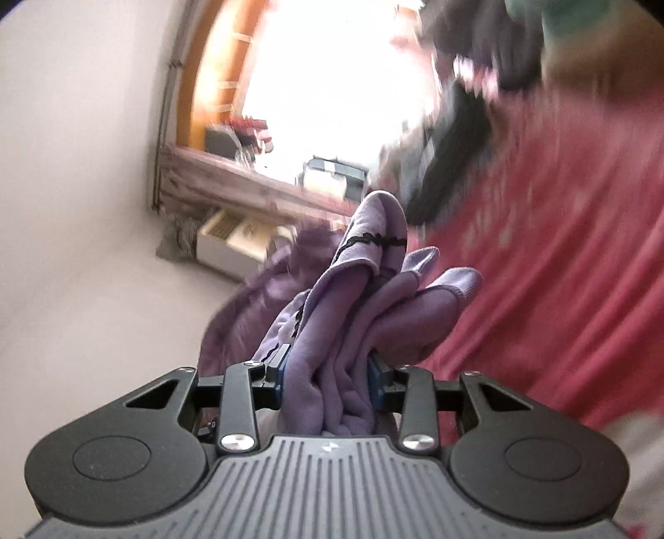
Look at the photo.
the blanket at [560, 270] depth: 6.6 in
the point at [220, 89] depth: 106.5 in
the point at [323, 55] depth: 107.6 in
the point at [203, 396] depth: 3.4 in
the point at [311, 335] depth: 4.5 in
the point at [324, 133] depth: 127.8 in
